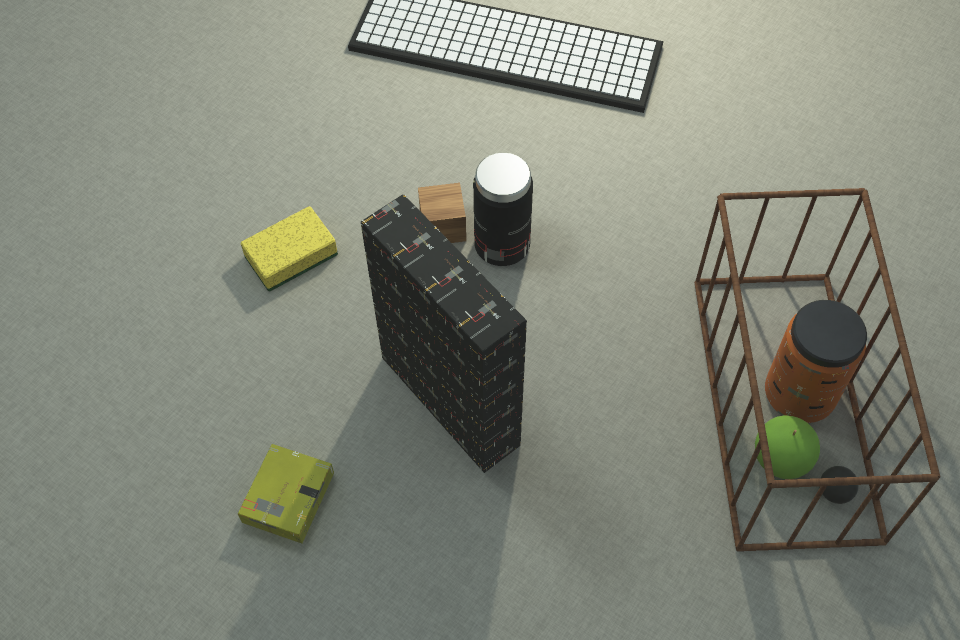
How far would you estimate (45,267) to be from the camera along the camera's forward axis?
154.9cm

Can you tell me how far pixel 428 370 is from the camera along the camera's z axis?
1.339 meters

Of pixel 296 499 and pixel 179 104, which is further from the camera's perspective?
pixel 179 104

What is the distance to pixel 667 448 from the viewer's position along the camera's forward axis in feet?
4.631

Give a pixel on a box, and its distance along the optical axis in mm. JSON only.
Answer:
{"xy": [446, 331], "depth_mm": 1204}

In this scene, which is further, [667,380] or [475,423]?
[667,380]

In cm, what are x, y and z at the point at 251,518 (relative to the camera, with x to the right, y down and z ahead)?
(-25.5, 22.1, 134.1)

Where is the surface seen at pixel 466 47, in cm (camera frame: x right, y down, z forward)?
(-1.9, -38.9, 171.6)

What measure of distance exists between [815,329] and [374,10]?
0.821 meters

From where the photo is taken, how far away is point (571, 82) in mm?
1680

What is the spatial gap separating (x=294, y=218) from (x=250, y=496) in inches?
14.98

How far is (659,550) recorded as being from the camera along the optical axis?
1348 mm

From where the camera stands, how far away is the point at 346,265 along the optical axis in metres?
1.547

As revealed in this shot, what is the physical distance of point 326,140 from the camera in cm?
165.2

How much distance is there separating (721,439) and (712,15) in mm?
691

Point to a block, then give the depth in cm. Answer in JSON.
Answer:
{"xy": [444, 209], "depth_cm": 152.4}

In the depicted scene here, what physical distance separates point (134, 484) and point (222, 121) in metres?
0.545

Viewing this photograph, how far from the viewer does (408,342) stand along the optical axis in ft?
4.397
